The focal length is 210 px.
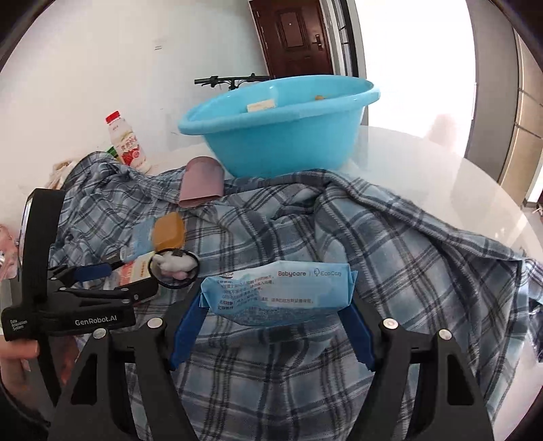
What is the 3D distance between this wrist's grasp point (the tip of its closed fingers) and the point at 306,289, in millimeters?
40

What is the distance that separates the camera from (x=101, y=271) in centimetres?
19.6

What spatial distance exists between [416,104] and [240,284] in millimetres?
1673

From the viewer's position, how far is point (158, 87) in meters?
0.945

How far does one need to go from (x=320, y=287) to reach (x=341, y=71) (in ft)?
11.089

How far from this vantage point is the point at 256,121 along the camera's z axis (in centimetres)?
16.6

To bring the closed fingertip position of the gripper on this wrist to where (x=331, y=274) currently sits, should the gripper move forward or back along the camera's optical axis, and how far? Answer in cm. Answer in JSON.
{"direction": "back", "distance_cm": 3.6}

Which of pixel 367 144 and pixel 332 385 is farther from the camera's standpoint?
pixel 367 144

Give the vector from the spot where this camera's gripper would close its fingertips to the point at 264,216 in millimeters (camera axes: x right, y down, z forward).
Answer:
(-8, -47, 82)

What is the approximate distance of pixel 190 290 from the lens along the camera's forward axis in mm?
97

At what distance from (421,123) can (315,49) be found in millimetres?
2853

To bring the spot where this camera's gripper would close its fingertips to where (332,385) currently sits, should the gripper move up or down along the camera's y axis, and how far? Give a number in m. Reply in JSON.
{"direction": "down", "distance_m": 0.074}

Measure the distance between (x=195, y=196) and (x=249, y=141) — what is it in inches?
4.10

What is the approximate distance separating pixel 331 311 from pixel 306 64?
13.716 ft

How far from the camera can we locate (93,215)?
28.8 centimetres

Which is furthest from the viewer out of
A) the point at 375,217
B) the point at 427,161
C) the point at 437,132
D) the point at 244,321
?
the point at 437,132

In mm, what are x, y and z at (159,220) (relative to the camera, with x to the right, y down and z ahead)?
(-157, -8, 266)

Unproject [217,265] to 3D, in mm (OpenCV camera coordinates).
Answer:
(-57, 42, 217)

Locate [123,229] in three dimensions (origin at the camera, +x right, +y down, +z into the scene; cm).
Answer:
(-25.6, 0.4, 29.8)

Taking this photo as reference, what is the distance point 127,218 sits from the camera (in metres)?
0.316

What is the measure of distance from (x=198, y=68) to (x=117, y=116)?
139.6 cm

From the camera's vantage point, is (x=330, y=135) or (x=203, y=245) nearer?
(x=330, y=135)

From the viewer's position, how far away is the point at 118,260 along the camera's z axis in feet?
0.718

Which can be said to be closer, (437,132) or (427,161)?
(427,161)

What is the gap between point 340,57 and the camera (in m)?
2.120

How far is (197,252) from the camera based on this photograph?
0.775ft

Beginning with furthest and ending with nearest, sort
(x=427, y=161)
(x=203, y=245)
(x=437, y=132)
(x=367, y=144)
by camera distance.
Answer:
(x=437, y=132), (x=367, y=144), (x=427, y=161), (x=203, y=245)
